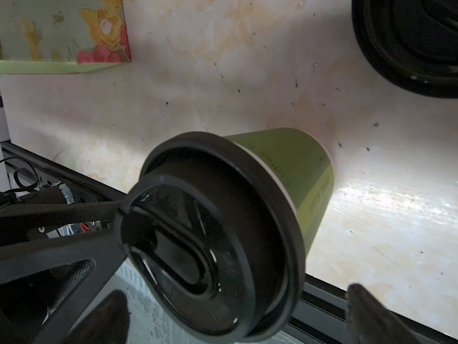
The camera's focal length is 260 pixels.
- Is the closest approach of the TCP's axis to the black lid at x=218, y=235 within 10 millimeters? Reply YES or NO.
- NO
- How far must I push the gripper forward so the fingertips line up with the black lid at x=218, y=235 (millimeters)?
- 9 millimeters
